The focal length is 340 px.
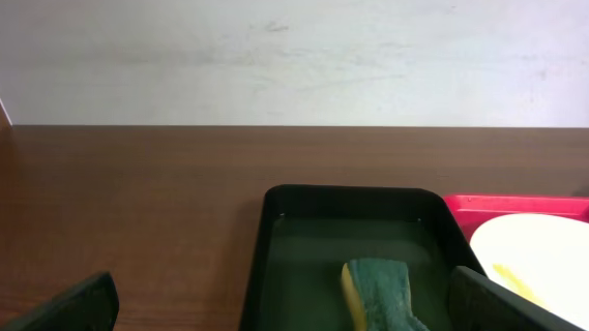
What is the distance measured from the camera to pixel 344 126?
0.631m

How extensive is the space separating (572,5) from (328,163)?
1.474 feet

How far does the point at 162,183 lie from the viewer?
17.88 inches

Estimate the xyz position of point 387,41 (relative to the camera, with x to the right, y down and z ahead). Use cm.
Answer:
(15.2, -20.2, 55.5)

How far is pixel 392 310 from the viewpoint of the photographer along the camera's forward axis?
24.8cm

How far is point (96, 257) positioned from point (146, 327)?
0.111m

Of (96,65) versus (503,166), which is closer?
(503,166)

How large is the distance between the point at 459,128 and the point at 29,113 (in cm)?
81.3

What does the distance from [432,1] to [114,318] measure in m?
0.586

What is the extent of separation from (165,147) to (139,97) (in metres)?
0.131

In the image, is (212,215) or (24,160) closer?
(212,215)

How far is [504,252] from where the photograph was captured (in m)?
0.337

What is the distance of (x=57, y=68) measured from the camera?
58.3 centimetres

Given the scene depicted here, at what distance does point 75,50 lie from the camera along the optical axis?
1.861ft

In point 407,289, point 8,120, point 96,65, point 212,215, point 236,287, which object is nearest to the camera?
point 407,289

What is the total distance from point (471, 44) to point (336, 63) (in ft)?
0.723

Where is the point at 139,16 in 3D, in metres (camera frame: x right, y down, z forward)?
(-0.254, -0.244, 0.540)

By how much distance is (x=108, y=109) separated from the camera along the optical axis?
62.1 cm

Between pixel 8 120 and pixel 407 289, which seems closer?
pixel 407 289

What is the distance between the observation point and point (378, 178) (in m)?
0.472

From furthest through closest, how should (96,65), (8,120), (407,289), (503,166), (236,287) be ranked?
(8,120) > (96,65) > (503,166) > (236,287) > (407,289)

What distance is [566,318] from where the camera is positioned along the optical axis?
27.8 cm

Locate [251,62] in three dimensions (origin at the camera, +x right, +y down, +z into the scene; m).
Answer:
(-0.075, -0.176, 0.574)
